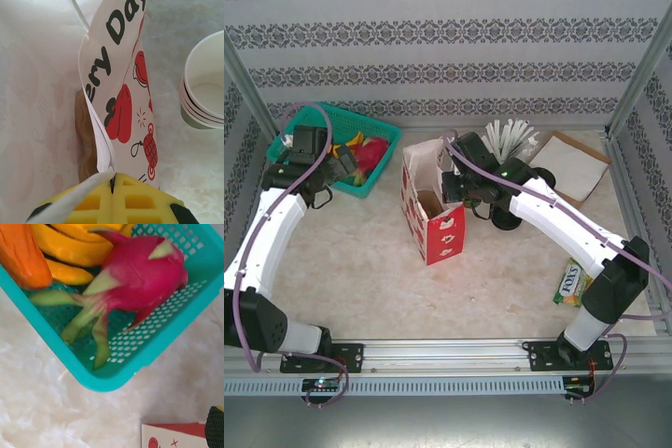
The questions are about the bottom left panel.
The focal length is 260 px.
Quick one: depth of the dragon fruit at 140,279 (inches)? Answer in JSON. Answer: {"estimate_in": 11.9}
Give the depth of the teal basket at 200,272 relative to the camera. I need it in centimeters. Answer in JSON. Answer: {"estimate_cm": 36.9}
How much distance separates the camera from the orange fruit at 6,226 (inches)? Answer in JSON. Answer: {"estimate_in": 10.6}
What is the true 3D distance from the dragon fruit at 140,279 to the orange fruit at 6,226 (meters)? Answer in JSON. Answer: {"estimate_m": 0.160}
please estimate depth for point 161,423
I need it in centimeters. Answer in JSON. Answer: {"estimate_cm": 37.7}
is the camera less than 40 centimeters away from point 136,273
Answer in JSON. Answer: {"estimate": true}
